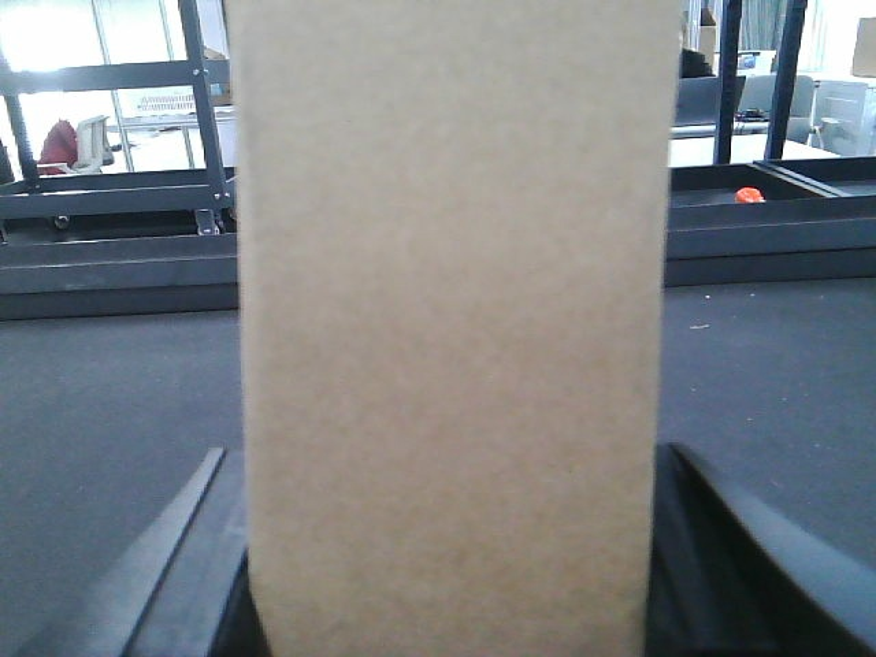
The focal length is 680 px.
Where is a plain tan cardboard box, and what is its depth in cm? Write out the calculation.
Pixel: (452, 315)
Edge pixels: (241, 328), (660, 328)
Apparent size = 660 - 241 = 419 px
Physical size ≈ 5.0 cm
Depth = focal length × physical size / apparent size = 680 × 5.0 / 419 = 8.1 cm
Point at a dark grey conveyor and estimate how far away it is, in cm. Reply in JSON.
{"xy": [96, 397], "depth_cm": 76.8}
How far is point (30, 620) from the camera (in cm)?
47.4
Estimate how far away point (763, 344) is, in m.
0.769
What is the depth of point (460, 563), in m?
0.082
